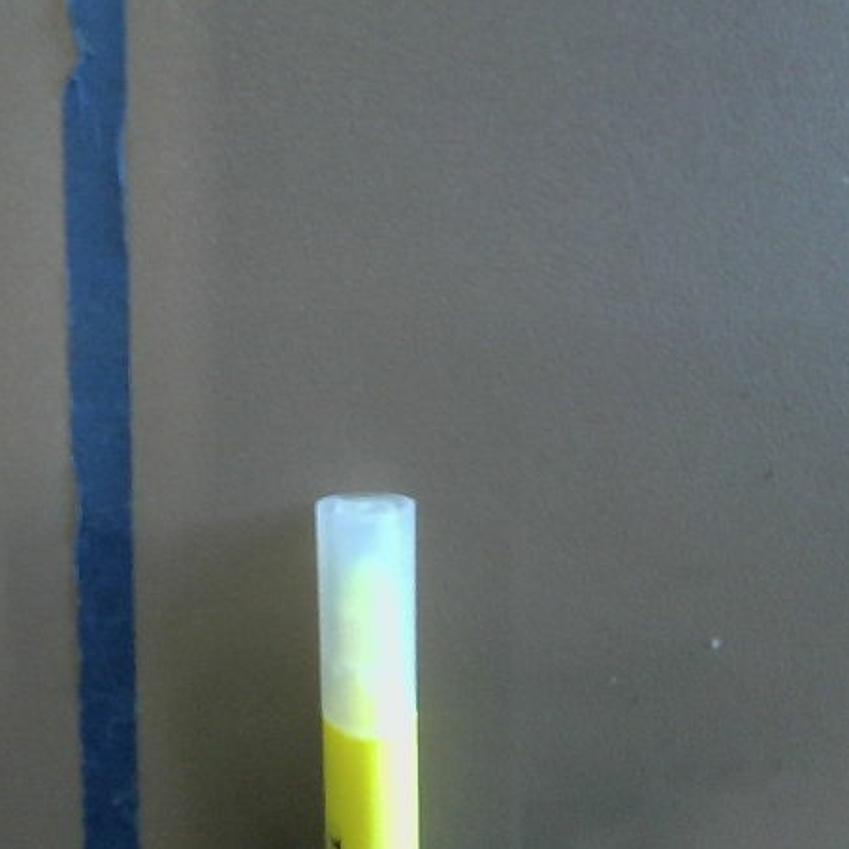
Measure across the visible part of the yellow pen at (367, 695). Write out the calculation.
Physical size ≈ 1.6 cm
Edge pixels: (321, 696), (417, 695)
Size in pixels = √((417 − 321)² + (696 − 695)²) = 96 px
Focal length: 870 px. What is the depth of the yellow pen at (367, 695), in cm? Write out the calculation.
Distance from the camera = focal length × physical size / size in pixels = 870 × 1.6 / 96 = 14.5 cm
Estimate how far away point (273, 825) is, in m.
0.155
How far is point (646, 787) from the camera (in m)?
0.153
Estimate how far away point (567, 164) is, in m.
0.136
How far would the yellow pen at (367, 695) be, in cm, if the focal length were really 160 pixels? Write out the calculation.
Distance from the camera = focal length × physical size / size in pixels = 160 × 1.6 / 96 = 2.7 cm
